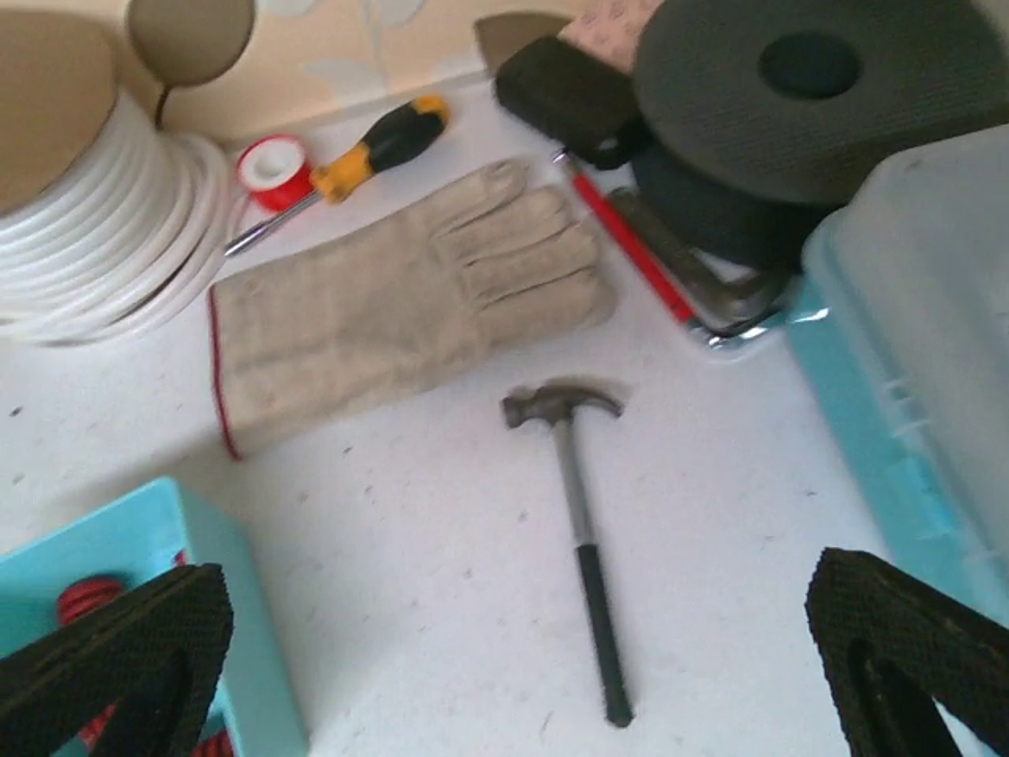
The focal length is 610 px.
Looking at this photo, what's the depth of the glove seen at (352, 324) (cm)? Roughly 36.8 cm.
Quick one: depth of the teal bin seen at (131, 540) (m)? Roughly 0.307 m.
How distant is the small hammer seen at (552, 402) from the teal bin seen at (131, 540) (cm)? Roughly 22.8 cm.
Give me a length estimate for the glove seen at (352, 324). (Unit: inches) Roughly 9.5 in.
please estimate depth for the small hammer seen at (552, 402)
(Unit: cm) Roughly 33.6 cm.
